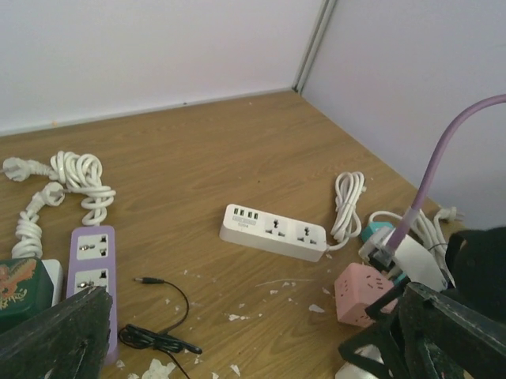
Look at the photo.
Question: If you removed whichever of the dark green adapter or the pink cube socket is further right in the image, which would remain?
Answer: The dark green adapter.

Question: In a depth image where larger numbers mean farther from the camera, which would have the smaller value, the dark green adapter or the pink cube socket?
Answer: The dark green adapter.

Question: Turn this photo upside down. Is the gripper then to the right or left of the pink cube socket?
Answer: Right.

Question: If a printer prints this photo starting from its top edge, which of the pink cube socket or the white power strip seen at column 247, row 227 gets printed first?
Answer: The white power strip.

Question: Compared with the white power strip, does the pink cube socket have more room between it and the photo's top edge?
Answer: Yes.

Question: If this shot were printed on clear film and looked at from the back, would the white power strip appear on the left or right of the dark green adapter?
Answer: Left.

